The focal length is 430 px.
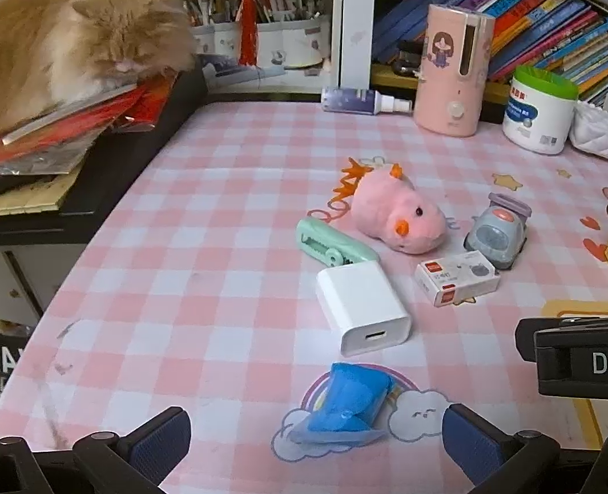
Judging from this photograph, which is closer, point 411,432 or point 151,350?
point 411,432

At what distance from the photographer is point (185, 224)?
36.3cm

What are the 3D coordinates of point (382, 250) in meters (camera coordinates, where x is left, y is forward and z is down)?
(-0.061, 0.333, 0.003)

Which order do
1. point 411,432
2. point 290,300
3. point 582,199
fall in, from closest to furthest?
point 411,432
point 290,300
point 582,199

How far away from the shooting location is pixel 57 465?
77mm

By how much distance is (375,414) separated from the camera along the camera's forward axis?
0.20 m

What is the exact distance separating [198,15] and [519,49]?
0.56 meters

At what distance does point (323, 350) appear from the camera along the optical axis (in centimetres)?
25.7

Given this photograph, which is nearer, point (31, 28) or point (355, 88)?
point (31, 28)

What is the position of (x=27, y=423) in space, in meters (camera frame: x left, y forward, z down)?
(0.174, 0.208, 0.102)

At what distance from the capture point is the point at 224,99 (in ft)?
2.06

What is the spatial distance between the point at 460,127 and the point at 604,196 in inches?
8.14

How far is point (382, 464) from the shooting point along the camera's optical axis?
19.7 cm

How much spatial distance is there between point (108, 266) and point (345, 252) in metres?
0.19

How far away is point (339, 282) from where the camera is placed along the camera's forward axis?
264 mm

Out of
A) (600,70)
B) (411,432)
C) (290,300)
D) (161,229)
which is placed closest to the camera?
(411,432)

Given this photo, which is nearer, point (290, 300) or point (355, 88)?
point (290, 300)

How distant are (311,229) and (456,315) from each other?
4.73 inches

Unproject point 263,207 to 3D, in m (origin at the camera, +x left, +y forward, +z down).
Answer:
(0.036, 0.383, -0.036)

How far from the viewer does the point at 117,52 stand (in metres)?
0.42

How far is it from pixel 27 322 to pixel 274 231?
110.3 cm

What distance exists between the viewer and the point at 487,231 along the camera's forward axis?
30.6cm

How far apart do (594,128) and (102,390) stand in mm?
655
